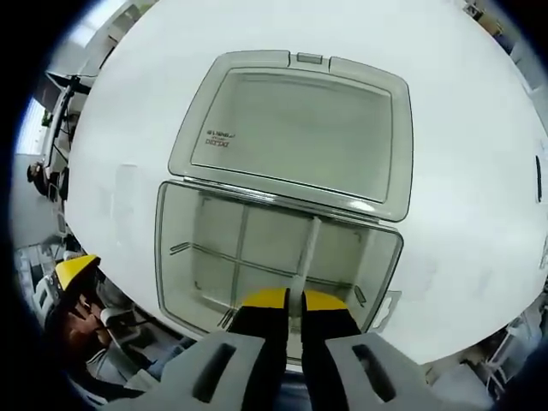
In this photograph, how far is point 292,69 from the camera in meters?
0.115

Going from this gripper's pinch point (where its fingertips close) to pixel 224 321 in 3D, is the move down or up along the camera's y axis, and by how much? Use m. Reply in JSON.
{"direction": "down", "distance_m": 0.050}

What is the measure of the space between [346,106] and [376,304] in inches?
5.49

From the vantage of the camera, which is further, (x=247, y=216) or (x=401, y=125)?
(x=247, y=216)

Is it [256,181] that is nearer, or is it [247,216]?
[256,181]

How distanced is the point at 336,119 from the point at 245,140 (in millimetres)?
67

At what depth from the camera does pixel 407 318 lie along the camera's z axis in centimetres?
13.5

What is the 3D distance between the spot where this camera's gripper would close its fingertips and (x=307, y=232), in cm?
3.9

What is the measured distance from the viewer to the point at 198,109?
4.46 inches

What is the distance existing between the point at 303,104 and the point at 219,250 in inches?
5.44

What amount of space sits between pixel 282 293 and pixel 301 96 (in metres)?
0.137

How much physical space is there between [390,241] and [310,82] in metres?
0.128

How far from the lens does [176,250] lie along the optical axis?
5.16 inches

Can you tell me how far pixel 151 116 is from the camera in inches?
6.04

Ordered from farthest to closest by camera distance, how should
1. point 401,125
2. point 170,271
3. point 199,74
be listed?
1. point 199,74
2. point 170,271
3. point 401,125

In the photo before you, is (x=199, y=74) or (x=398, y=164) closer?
(x=398, y=164)

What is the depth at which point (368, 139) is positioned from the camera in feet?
0.366

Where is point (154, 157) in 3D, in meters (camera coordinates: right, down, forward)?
(-0.148, -0.057, 0.154)

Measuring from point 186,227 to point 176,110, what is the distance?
0.128 meters

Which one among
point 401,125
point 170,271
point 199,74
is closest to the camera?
point 401,125

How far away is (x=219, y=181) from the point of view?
0.112 meters

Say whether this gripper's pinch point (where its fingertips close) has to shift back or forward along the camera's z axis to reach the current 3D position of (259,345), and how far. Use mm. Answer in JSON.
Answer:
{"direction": "back", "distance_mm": 72}

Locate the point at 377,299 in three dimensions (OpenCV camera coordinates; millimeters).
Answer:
(57, 59, 95)

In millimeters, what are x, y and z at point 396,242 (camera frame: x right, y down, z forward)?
(64, 21, 92)

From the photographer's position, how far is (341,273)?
0.139 meters

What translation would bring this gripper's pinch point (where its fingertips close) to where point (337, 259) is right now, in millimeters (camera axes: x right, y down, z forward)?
(29, -14, 11)

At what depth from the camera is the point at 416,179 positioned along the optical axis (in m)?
0.130
